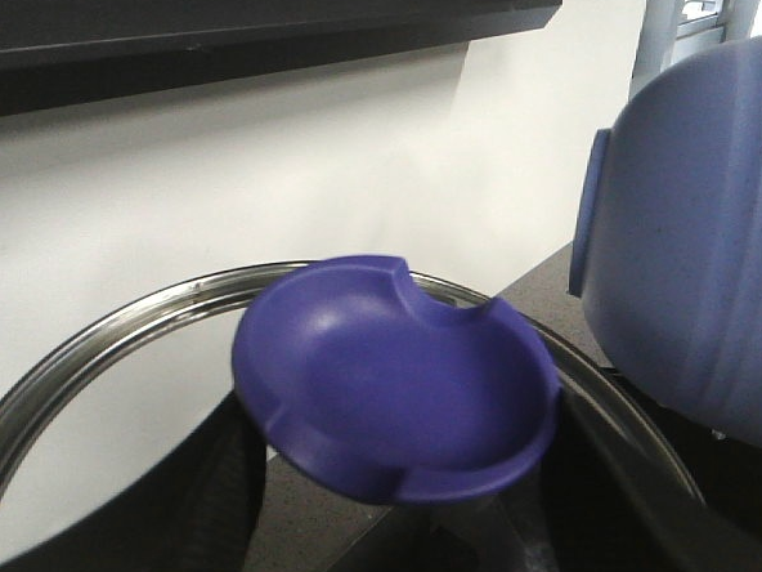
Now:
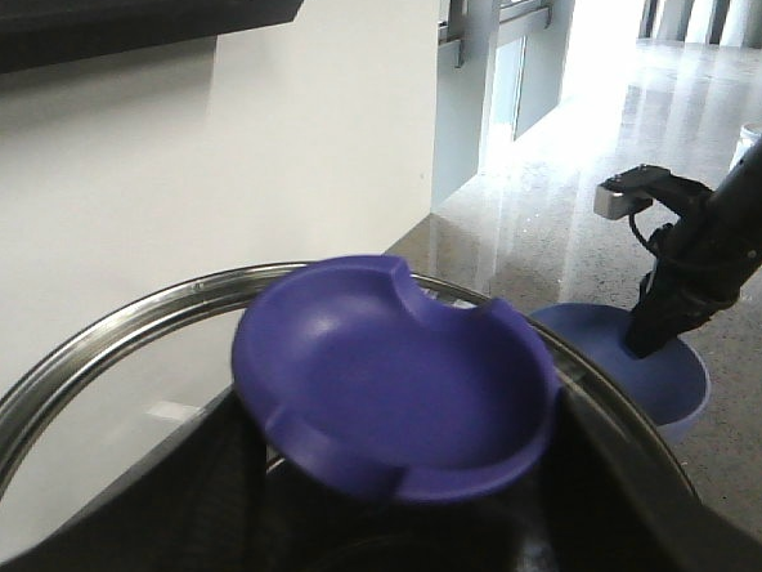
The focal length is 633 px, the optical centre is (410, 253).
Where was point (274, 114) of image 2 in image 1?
[499, 110]
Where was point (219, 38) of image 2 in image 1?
[472, 40]
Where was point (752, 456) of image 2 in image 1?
out of view
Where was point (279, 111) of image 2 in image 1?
[503, 108]
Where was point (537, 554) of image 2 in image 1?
moved
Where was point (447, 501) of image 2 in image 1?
on the gripper
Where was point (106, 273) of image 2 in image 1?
[366, 231]
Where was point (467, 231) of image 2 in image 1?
hidden
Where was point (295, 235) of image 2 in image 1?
[496, 221]
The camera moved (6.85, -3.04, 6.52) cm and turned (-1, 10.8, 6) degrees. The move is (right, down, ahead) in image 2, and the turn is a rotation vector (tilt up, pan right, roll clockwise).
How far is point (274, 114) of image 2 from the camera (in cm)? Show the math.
Match in image 1: (499, 110)
Lens distortion: small
With the camera's turn undone = (499, 110) rotated by (1, -10.8, -6) degrees = (363, 97)
Shift in x = 363 − 274 = 89 px
Pixels from centre = 363 − 410 = -47 px
Depth = (focal length × move right − pixels from centre × move ahead) ÷ shift = (633 × 6.85 − (-47) × 6.52) ÷ 89 = (4336.05 − (-306.44)) ÷ 89 = 4642.49 ÷ 89 = 52.2 cm
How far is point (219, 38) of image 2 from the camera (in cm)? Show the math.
Match in image 1: (472, 40)
Lens distortion: small
With the camera's turn undone = (472, 40) rotated by (1, -10.8, -6) degrees = (329, 28)
Shift in x = 329 − 219 = 110 px
Pixels from centre = 329 − 410 = -81 px
Depth = (focal length × move right − pixels from centre × move ahead) ÷ shift = (633 × 6.85 − (-81) × 6.52) ÷ 110 = (4336.05 − (-528.12)) ÷ 110 = 4864.17 ÷ 110 = 44.2 cm
